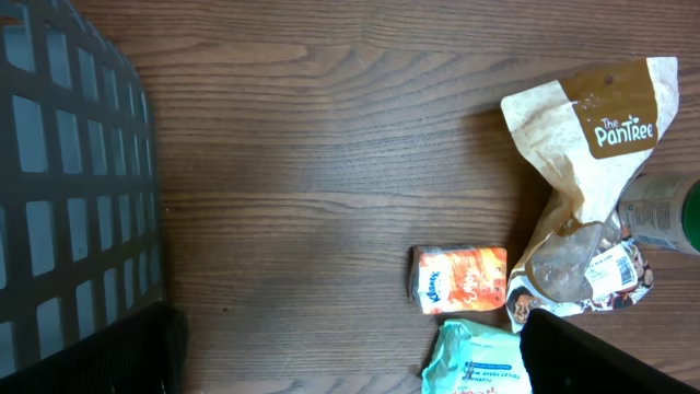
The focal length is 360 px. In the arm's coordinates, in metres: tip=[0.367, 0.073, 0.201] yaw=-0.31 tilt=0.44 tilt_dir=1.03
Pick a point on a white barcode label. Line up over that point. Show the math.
White barcode label: at (610, 274)
Spot straight below the gripper: (323, 231)
Gap right in the picture ≈ 0.247 m
Gap up in the picture ≈ -0.035 m
Picture right, in the arm's axes = (cos(yaw), sin(yaw)) = (cos(-0.31), sin(-0.31)) = (0.952, -0.305)
Picture up, in the arm's axes = (-sin(yaw), cos(yaw)) = (0.305, 0.952)
Move = gap right * picture right + gap up * picture up = 0.247 * (0.952, -0.305) + (-0.035) * (0.305, 0.952) = (0.224, -0.109) m
Goal = tip + move = (0.367, 0.073) + (0.224, -0.109) = (0.591, -0.036) m
Length of the move = sqrt(0.224^2 + (-0.109)^2) = 0.249 m
Lined up already (within 0.02 m)? 0.249 >= 0.02, so no
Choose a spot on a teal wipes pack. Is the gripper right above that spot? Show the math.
Teal wipes pack: at (475, 367)
Spot straight below the gripper: (323, 231)
Gap right in the picture ≈ 0.126 m
Gap up in the picture ≈ -0.111 m
Picture right, in the arm's axes = (cos(yaw), sin(yaw)) = (cos(-0.31), sin(-0.31)) = (0.952, -0.305)
Picture up, in the arm's axes = (-sin(yaw), cos(yaw)) = (0.305, 0.952)
Move = gap right * picture right + gap up * picture up = 0.126 * (0.952, -0.305) + (-0.111) * (0.305, 0.952) = (0.086, -0.144) m
Goal = tip + move = (0.367, 0.073) + (0.086, -0.144) = (0.453, -0.071) m
Length of the move = sqrt(0.086^2 + (-0.144)^2) = 0.168 m
Lined up (within 0.02 m)? 0.168 >= 0.02, so no
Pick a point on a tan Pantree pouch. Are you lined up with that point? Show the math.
Tan Pantree pouch: at (588, 120)
Spot straight below the gripper: (323, 231)
Gap right in the picture ≈ 0.184 m
Gap up in the picture ≈ 0.085 m
Picture right, in the arm's axes = (cos(yaw), sin(yaw)) = (cos(-0.31), sin(-0.31)) = (0.952, -0.305)
Picture up, in the arm's axes = (-sin(yaw), cos(yaw)) = (0.305, 0.952)
Move = gap right * picture right + gap up * picture up = 0.184 * (0.952, -0.305) + 0.085 * (0.305, 0.952) = (0.201, 0.025) m
Goal = tip + move = (0.367, 0.073) + (0.201, 0.025) = (0.568, 0.098) m
Length of the move = sqrt(0.201^2 + 0.025^2) = 0.203 m
Lined up (within 0.02 m)? 0.203 >= 0.02, so no
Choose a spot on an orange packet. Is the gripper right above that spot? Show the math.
Orange packet: at (457, 273)
Spot straight below the gripper: (323, 231)
Gap right in the picture ≈ 0.109 m
Gap up in the picture ≈ -0.031 m
Picture right, in the arm's axes = (cos(yaw), sin(yaw)) = (cos(-0.31), sin(-0.31)) = (0.952, -0.305)
Picture up, in the arm's axes = (-sin(yaw), cos(yaw)) = (0.305, 0.952)
Move = gap right * picture right + gap up * picture up = 0.109 * (0.952, -0.305) + (-0.031) * (0.305, 0.952) = (0.094, -0.063) m
Goal = tip + move = (0.367, 0.073) + (0.094, -0.063) = (0.461, 0.010) m
Length of the move = sqrt(0.094^2 + (-0.063)^2) = 0.113 m
Lined up (within 0.02 m)? 0.113 >= 0.02, so no
